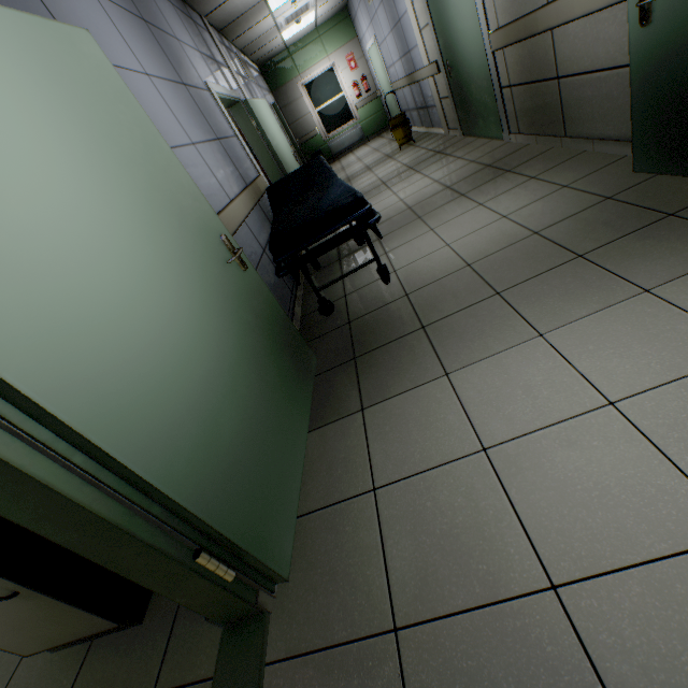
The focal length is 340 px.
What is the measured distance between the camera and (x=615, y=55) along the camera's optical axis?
2426 mm

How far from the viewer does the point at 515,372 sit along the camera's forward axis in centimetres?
164

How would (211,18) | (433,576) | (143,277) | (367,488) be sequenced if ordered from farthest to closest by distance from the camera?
1. (211,18)
2. (367,488)
3. (143,277)
4. (433,576)

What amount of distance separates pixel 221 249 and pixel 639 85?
267cm

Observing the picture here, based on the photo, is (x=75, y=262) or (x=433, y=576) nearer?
(x=75, y=262)

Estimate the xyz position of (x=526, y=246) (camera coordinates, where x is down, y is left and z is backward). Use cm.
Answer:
(-68, -127, -239)

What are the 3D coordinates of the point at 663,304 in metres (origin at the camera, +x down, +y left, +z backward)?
(-0.17, -1.43, -1.53)

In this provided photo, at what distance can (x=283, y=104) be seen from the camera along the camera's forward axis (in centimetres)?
1095

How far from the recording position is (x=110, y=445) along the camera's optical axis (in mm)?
918

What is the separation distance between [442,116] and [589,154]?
407 centimetres

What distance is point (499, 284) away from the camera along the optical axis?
2215 mm

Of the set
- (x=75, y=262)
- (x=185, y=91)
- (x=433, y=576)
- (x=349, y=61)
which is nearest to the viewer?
(x=75, y=262)

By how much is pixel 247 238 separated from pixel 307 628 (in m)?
2.68

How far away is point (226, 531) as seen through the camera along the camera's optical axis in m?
1.16

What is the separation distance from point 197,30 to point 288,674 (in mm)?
6669

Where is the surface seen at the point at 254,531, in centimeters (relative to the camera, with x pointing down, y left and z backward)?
(70, 33, -128)

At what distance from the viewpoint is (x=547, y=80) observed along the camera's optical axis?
3203 mm

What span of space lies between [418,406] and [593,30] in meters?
3.06

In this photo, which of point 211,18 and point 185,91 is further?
point 211,18

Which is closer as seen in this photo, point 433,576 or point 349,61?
point 433,576

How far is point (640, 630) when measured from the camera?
34.0 inches

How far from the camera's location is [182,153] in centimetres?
245

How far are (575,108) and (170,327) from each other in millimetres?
3776
